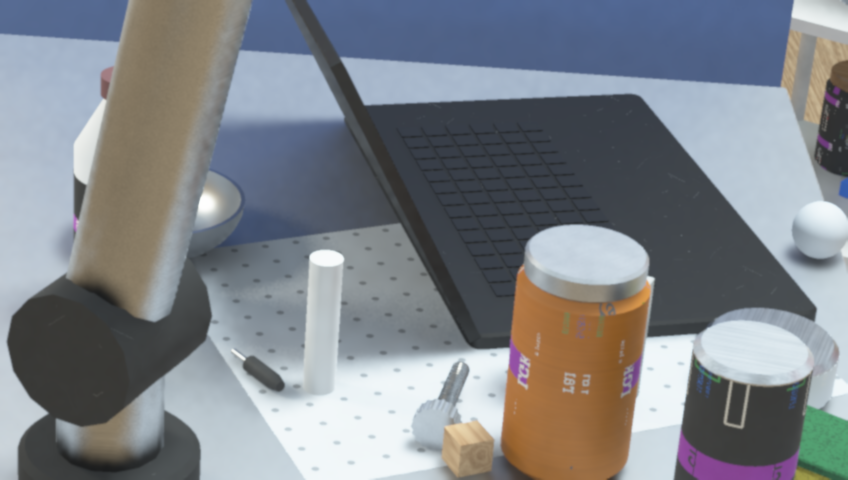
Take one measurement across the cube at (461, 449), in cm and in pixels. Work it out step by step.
True size ≈ 3.2 cm
Edges: (442, 453), (493, 443)
Apparent size = √((493 - 442)² + (453 - 443)²) = 52 px
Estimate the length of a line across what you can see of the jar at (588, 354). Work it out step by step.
True size ≈ 7.5 cm
Edges: (510, 347), (641, 360)
Apparent size = √((641 - 510)² + (360 - 347)²) = 132 px
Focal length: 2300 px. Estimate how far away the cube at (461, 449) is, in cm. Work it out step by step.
Depth = focal length · true size / apparent size = 2300 · 3.2 / 52 = 141.5 cm
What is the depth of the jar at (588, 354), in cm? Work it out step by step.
Depth = focal length · true size / apparent size = 2300 · 7.5 / 132 = 130.7 cm
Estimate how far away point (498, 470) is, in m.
1.343
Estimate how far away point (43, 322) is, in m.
1.205
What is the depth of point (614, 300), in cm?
127.6
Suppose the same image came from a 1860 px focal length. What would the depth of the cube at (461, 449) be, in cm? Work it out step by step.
Depth = focal length · true size / apparent size = 1860 · 3.2 / 52 = 114.5 cm
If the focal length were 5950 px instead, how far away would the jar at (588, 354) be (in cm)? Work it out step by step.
Depth = focal length · true size / apparent size = 5950 · 7.5 / 132 = 338.1 cm
